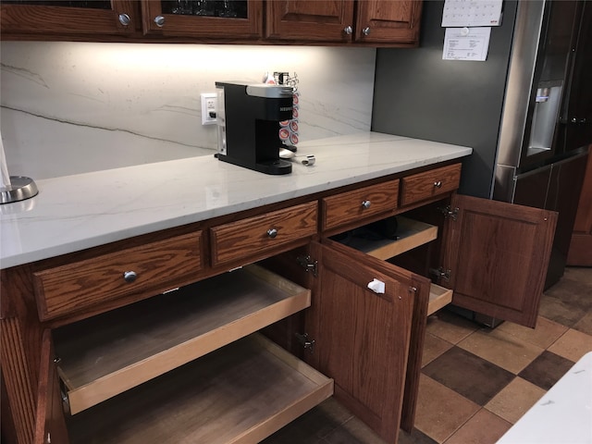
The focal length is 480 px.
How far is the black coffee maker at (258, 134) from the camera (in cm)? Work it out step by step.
Endpoints: (258, 84), (258, 172)
True size: about 30.4 cm
Size in the image = 172 - 84 = 88 px
Distance = focal length * true size / size in the image = 480 * 30.4 / 88 = 165.8 cm
